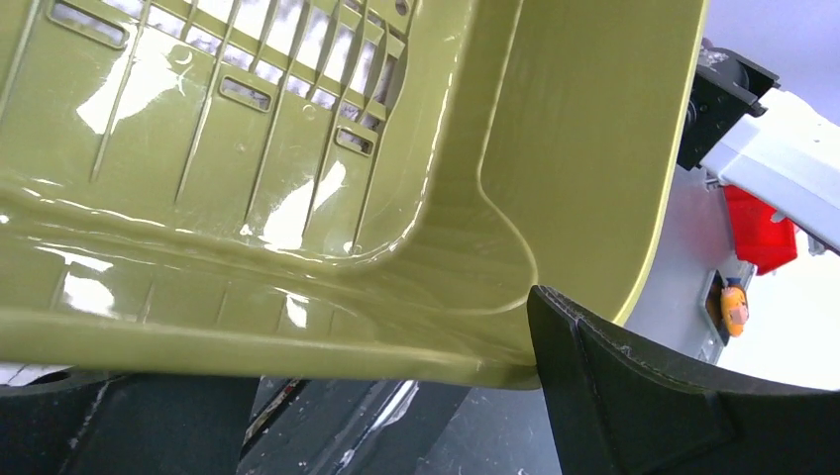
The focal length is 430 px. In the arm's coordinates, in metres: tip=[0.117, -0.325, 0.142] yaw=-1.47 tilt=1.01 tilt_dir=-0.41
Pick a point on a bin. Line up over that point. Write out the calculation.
Bin: at (304, 182)
Where the gripper would land: (291, 271)
Offset right in the picture ≈ 0.011 m
Offset up in the picture ≈ 0.049 m
Picture right, in the arm's axes = (cos(yaw), sin(yaw)) = (cos(-1.47), sin(-1.47)) = (0.101, -0.995)
Picture up, in the arm's axes = (-sin(yaw), cos(yaw)) = (0.995, 0.101)
Move = offset right × picture right + offset up × picture up = 0.011 × (0.101, -0.995) + 0.049 × (0.995, 0.101) = (0.050, -0.006) m
Target = tip + move = (0.117, -0.325) + (0.050, -0.006) = (0.167, -0.331) m
Distance to move = √(0.050² + (-0.006)²) = 0.050 m
Lined up to begin with (within 0.02 m)? 0.050 ≥ 0.02, so no
